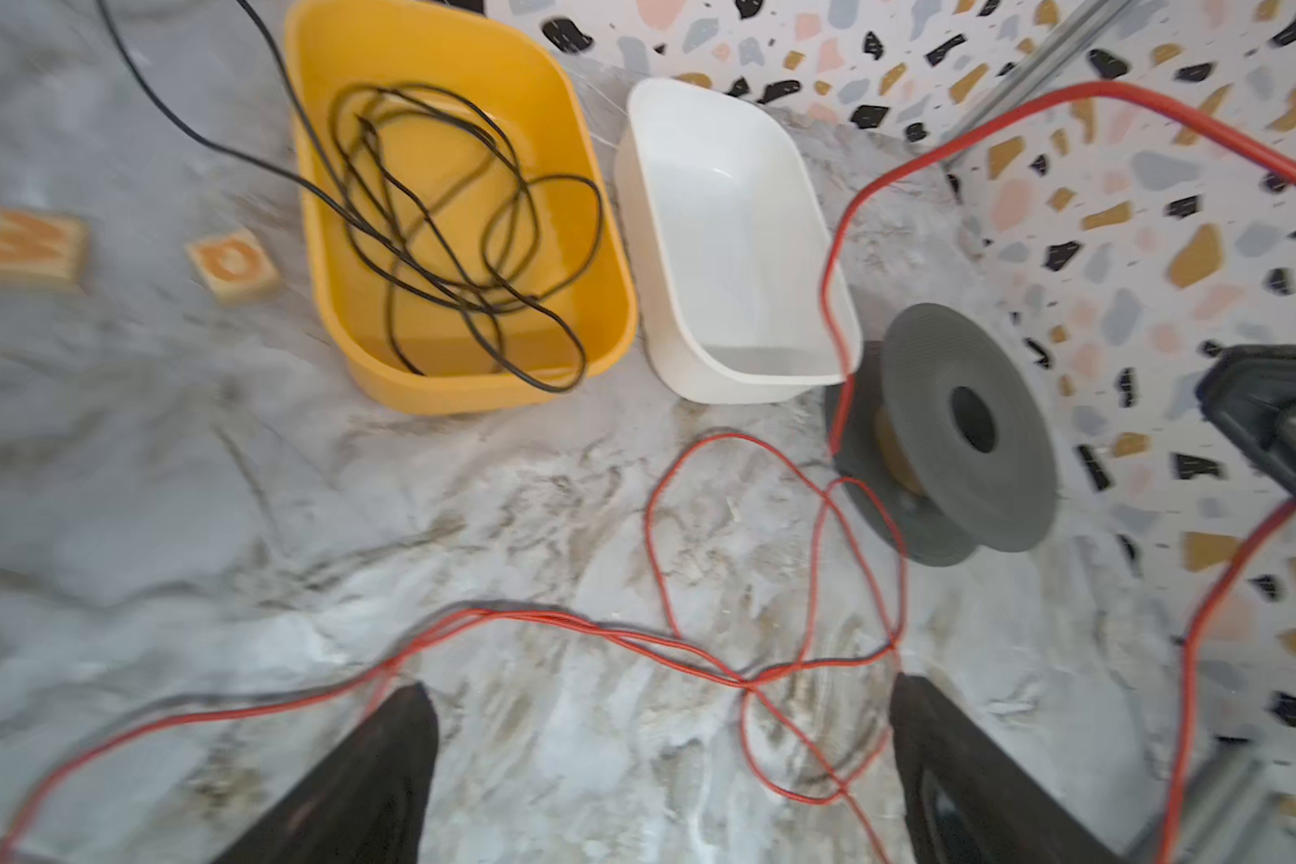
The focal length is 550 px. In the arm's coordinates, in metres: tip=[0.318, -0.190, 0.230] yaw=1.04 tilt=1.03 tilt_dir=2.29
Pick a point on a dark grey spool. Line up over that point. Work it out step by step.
Dark grey spool: pixel (1009, 483)
Going straight down, the gripper lands at: (451, 719)
Offset right in the image ≈ 0.382 m
Offset up in the image ≈ 0.147 m
Image right, in the arm's axes = (cos(yaw), sin(yaw)) = (cos(1.04), sin(1.04)) = (0.506, 0.862)
Image up, in the arm's axes = (-sin(yaw), cos(yaw)) = (-0.862, 0.506)
Move = offset right * image right + offset up * image up = 0.382 * (0.506, 0.862) + 0.147 * (-0.862, 0.506) = (0.067, 0.404) m
Target = tip + move = (0.318, -0.190) + (0.067, 0.404) = (0.385, 0.214) m
Length of the move = sqrt(0.067^2 + 0.404^2) = 0.410 m
Lined up already (within 0.02 m)? 0.410 >= 0.02, so no
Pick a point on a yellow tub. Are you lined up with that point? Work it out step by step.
Yellow tub: pixel (437, 390)
Going straight down, the gripper lands at: (451, 719)
Offset right in the image ≈ -0.037 m
Offset up in the image ≈ 0.128 m
Image right, in the arm's axes = (cos(yaw), sin(yaw)) = (cos(1.04), sin(1.04)) = (0.506, 0.862)
Image up, in the arm's axes = (-sin(yaw), cos(yaw)) = (-0.862, 0.506)
Move = offset right * image right + offset up * image up = -0.037 * (0.506, 0.862) + 0.128 * (-0.862, 0.506) = (-0.129, 0.033) m
Target = tip + move = (0.318, -0.190) + (-0.129, 0.033) = (0.189, -0.157) m
Length of the move = sqrt((-0.129)^2 + 0.033^2) = 0.133 m
Lined up (within 0.02 m)? 0.133 >= 0.02, so no
